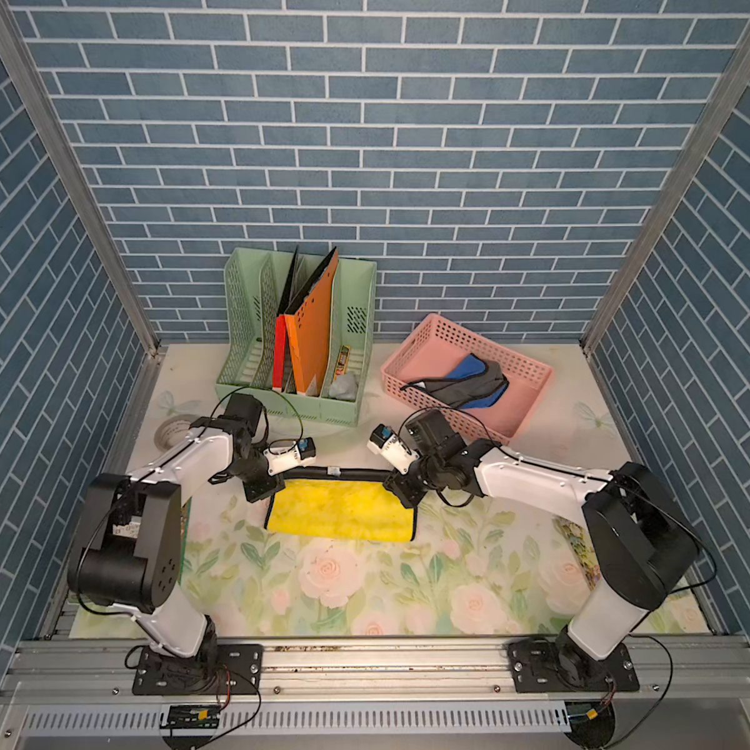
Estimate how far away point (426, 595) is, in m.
0.832
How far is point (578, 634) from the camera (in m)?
0.641
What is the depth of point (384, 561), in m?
0.867
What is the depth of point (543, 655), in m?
0.762
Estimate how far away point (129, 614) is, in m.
0.505
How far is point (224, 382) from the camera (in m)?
1.079
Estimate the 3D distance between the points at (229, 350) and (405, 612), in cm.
67.5
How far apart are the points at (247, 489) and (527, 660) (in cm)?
55.1
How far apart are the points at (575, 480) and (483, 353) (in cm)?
65.7
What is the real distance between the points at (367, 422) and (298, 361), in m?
0.250
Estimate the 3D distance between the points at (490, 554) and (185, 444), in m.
0.608
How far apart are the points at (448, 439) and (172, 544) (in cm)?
43.0
